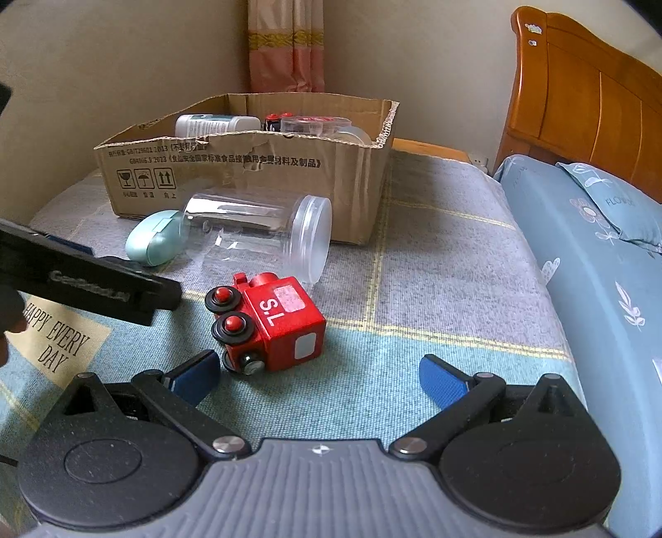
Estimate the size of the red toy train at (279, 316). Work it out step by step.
Actual span ~ 4.9 cm
Edges: (212, 332), (316, 308)
Span in pixels = sqrt((316 - 212)**2 + (332 - 308)**2) = 107 px
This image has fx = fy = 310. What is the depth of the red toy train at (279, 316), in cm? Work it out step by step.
Distance from the camera = focal length * actual span / span in pixels = 310 * 4.9 / 107 = 14.2 cm
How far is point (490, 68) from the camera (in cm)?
81.1
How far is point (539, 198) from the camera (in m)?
0.622
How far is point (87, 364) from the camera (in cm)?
14.1
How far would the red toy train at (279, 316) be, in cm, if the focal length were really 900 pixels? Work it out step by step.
Distance from the camera = focal length * actual span / span in pixels = 900 * 4.9 / 107 = 41.2 cm
